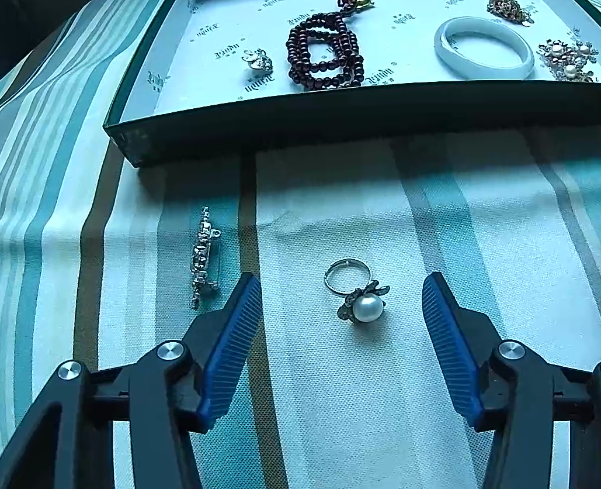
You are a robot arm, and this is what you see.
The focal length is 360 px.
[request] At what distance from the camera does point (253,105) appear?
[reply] 0.146 metres
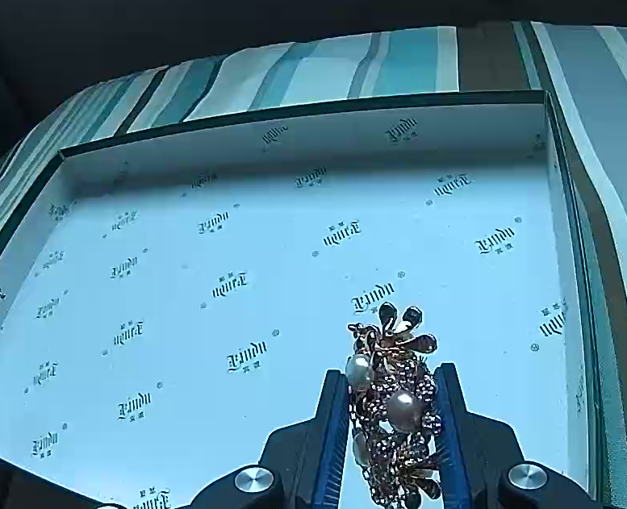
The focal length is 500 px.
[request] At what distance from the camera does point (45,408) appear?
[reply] 0.224 metres
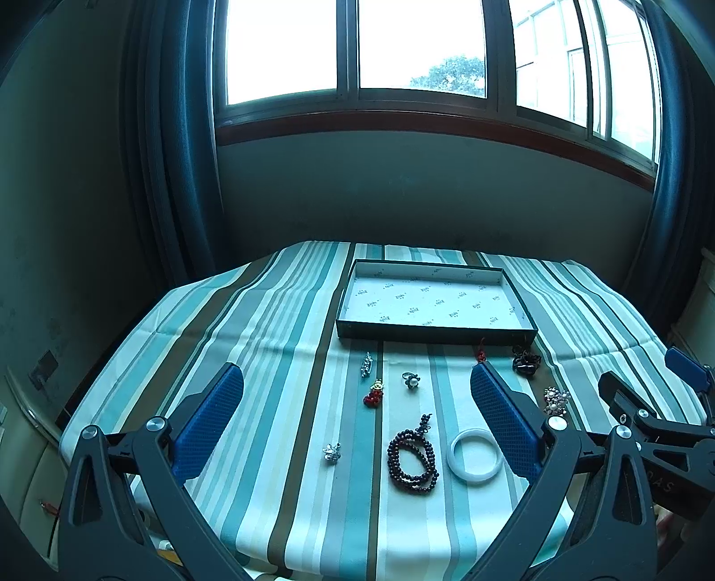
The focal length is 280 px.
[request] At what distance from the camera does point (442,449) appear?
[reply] 0.265 metres
